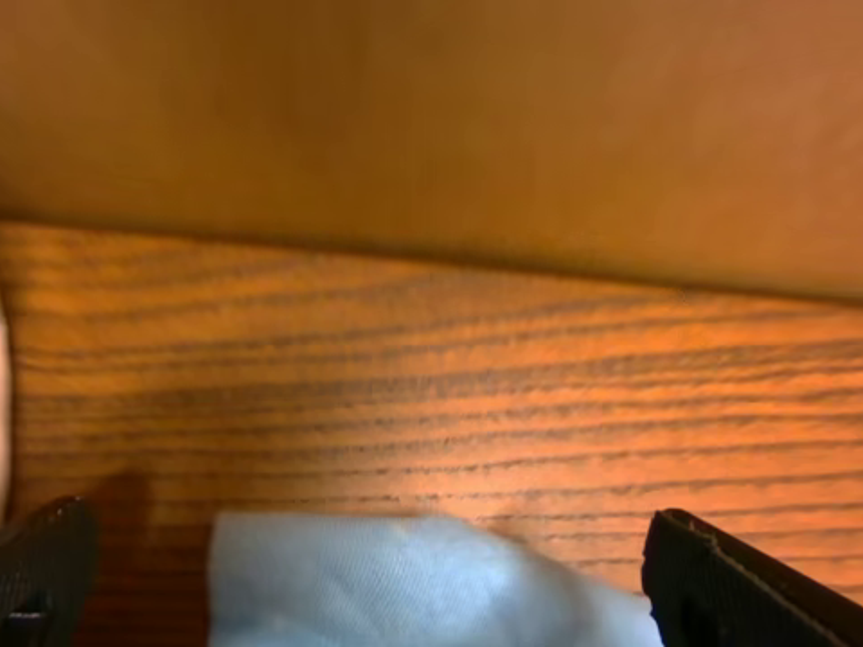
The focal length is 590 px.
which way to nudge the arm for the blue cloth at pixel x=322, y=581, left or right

left

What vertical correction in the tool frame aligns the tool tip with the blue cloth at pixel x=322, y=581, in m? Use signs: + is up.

-0.035

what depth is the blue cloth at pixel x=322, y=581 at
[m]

0.128

